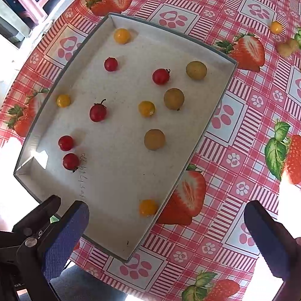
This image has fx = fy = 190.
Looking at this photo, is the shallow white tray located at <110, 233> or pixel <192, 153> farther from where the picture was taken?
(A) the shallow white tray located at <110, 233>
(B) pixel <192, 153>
A
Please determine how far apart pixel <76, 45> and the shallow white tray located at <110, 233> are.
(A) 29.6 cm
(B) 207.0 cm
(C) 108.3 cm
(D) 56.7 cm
A
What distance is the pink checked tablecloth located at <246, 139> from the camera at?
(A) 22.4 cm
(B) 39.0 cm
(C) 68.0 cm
A
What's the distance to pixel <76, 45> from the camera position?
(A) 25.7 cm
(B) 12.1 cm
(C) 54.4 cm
A
